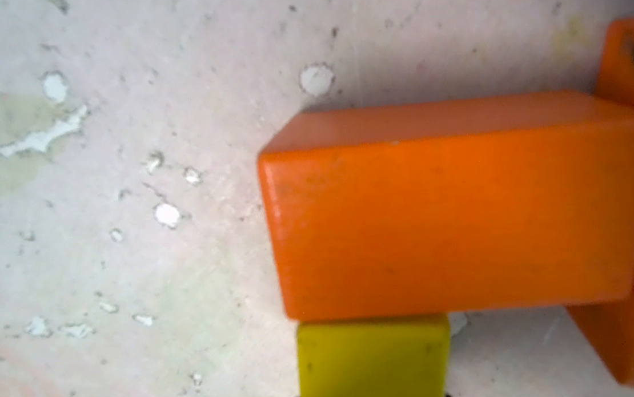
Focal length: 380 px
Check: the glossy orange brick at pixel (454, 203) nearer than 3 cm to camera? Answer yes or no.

no

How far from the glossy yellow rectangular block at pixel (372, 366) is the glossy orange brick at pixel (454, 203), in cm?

roughly 3.4 cm

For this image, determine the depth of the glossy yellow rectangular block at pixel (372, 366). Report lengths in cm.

roughly 7.2 cm

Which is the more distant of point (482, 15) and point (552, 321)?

point (552, 321)

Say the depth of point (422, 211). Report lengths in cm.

roughly 6.0 cm

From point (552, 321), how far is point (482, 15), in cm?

roughly 7.4 cm

